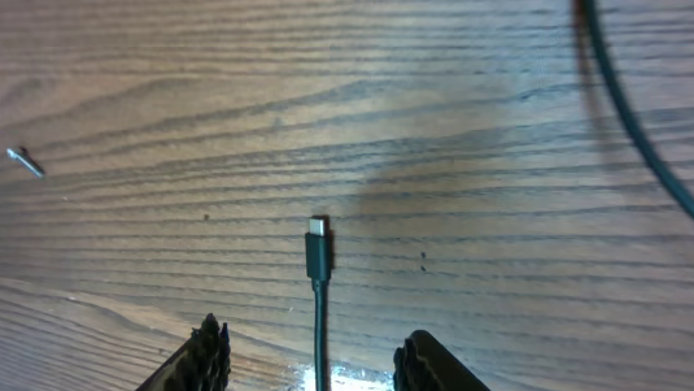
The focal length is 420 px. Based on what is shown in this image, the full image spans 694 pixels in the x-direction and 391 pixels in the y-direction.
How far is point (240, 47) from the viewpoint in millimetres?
186

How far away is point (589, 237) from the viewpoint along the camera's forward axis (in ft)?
0.541

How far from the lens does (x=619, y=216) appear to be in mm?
162

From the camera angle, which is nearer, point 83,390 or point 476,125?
point 476,125

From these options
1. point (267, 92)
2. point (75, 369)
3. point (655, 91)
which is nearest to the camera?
point (655, 91)

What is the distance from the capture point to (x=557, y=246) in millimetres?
168

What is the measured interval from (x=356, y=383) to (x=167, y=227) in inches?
4.73

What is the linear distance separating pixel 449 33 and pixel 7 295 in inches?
11.42

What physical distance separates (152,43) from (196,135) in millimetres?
49

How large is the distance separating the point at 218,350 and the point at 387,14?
0.467 ft

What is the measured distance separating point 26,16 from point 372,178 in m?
0.202

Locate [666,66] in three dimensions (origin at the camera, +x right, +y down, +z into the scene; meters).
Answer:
(0.111, -0.045, 0.151)

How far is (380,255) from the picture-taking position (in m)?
0.186

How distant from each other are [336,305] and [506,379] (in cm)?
7.9

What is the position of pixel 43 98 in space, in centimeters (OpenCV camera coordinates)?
(-16.4, -5.2, 21.7)

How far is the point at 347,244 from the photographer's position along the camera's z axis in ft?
0.618

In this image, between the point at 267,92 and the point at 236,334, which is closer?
the point at 267,92

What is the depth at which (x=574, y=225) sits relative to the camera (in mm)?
166

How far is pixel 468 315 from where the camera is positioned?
18.1 centimetres

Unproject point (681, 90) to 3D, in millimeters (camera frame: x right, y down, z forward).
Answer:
(116, -36, 151)

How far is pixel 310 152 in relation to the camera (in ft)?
0.610

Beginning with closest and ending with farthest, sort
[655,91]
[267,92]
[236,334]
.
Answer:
[655,91], [267,92], [236,334]

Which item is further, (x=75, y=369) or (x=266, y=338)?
(x=75, y=369)
